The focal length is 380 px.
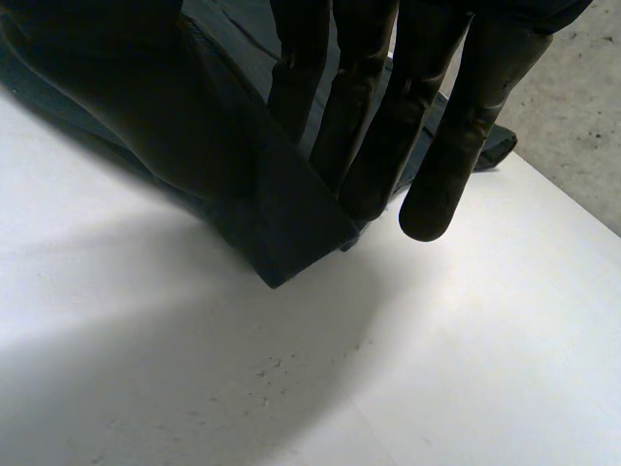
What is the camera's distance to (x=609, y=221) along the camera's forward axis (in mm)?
500

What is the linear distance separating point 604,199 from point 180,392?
0.591 metres

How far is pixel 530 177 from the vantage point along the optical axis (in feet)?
1.656

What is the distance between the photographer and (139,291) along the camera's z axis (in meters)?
0.112

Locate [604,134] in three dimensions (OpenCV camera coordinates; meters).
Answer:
(0.384, -0.123, 0.490)

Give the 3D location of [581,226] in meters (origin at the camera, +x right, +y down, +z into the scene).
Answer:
(0.320, -0.004, 0.441)

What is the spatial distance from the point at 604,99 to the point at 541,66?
9.0 cm

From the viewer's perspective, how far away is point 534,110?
538 millimetres

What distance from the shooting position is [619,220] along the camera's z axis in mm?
493

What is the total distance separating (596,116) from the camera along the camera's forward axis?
0.492m

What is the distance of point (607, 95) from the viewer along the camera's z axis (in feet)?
1.580

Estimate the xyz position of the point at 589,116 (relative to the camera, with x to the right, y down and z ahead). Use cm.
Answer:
(37.1, -14.8, 49.7)

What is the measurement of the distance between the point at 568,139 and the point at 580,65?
0.308 feet

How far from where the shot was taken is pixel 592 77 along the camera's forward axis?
48.9cm

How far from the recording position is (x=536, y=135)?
541 millimetres
